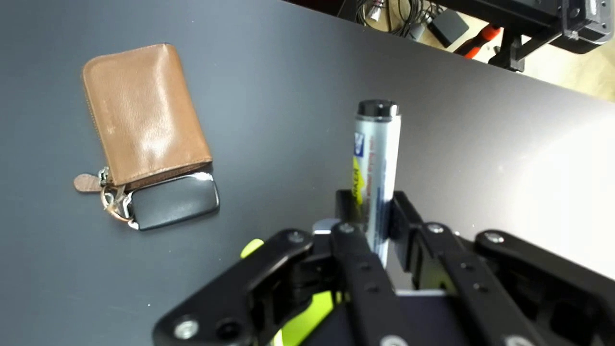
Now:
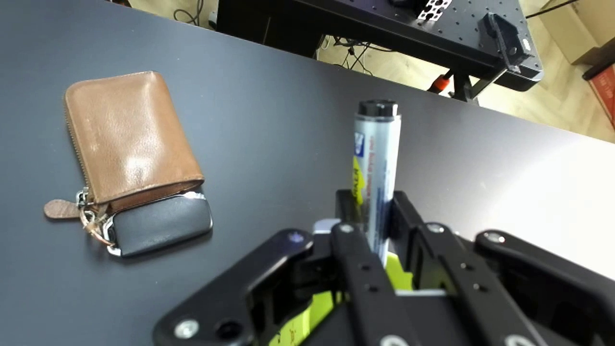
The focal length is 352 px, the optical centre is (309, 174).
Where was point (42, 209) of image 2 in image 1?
[72, 183]
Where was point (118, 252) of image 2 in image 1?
[136, 226]
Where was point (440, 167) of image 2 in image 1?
[458, 147]
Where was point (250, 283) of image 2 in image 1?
on the gripper
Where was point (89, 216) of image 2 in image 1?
[109, 198]
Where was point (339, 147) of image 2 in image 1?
[352, 123]
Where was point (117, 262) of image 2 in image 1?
[136, 232]
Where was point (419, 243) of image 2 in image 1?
on the gripper
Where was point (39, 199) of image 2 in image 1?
[69, 172]
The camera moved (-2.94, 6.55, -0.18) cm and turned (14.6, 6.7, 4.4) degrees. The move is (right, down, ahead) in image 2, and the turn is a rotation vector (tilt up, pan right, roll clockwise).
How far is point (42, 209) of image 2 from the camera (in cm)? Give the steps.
In image 1: (72, 183)
Lens distortion: small
Without the rotation = (72, 183) rotated by (-14.6, -6.7, -4.4) degrees = (-2, 304)
Shift in y = 304 − 209 = 95 px
Pixels from centre = 304 − 174 = 130 px
Depth = (focal length × move down − pixels from centre × move ahead) ÷ shift = (352 × 6.55 − 130 × (-0.18)) ÷ 95 = (2305.6 − (-23.4)) ÷ 95 = 2329 ÷ 95 = 24.5 cm
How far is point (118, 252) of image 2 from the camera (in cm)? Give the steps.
In image 1: (136, 226)
Lens distortion: small
Without the rotation = (136, 226) rotated by (-14.6, -6.7, -4.4) degrees = (73, 349)
Shift in y = 349 − 252 = 97 px
Pixels from centre = 349 − 174 = 175 px
Depth = (focal length × move down − pixels from centre × move ahead) ÷ shift = (352 × 6.55 − 175 × (-0.18)) ÷ 97 = (2305.6 − (-31.5)) ÷ 97 = 2337.1 ÷ 97 = 24.1 cm
